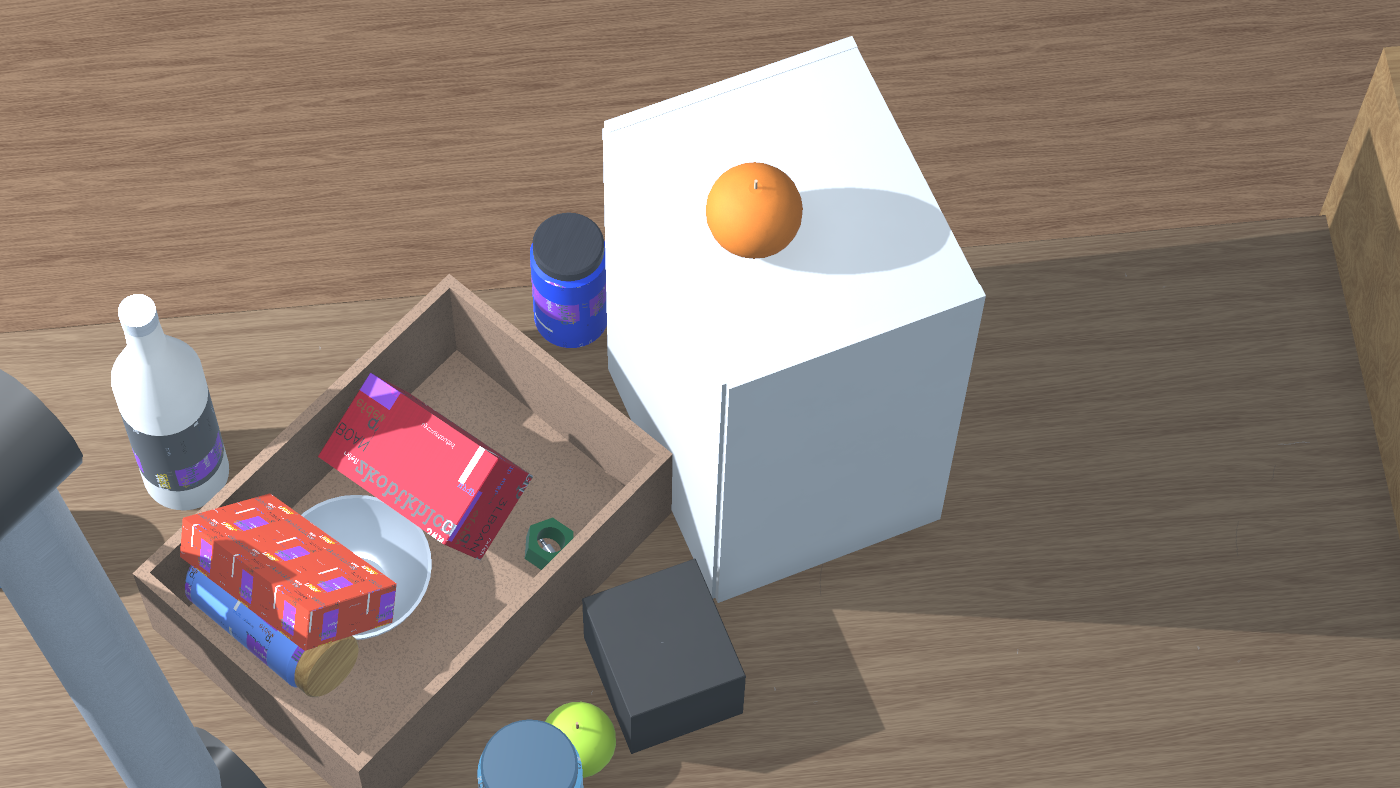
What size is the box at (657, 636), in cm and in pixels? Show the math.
Physical size ≈ 13.8 cm
Opposite edges: (636, 579), (692, 731)
Apparent size = sqrt((692 - 636)^2 + (731 - 579)^2) = 162 px
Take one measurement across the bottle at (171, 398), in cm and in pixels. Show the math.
Physical size ≈ 7.4 cm
Opposite edges: (121, 413), (208, 389)
Apparent size = sqrt((208 - 121)^2 + (413 - 389)^2) = 90 px
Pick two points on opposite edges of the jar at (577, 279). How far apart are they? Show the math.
Physical size ≈ 6.4 cm
Opposite edges: (532, 281), (605, 279)
Apparent size = sqrt((605 - 532)^2 + (281 - 279)^2) = 73 px
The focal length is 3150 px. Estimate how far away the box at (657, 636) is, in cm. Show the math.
Depth = focal length * physical size / apparent size = 3150 * 13.8 / 162 = 268.3 cm
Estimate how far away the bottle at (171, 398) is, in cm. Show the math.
Depth = focal length * physical size / apparent size = 3150 * 7.4 / 90 = 259.0 cm
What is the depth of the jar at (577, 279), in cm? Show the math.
Depth = focal length * physical size / apparent size = 3150 * 6.4 / 73 = 276.2 cm
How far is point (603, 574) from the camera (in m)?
2.722
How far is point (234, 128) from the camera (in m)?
3.905
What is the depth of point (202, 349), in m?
2.832
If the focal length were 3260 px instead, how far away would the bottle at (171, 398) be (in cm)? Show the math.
Depth = focal length * physical size / apparent size = 3260 * 7.4 / 90 = 268.0 cm
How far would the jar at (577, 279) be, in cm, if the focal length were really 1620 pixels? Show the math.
Depth = focal length * physical size / apparent size = 1620 * 6.4 / 73 = 142.0 cm
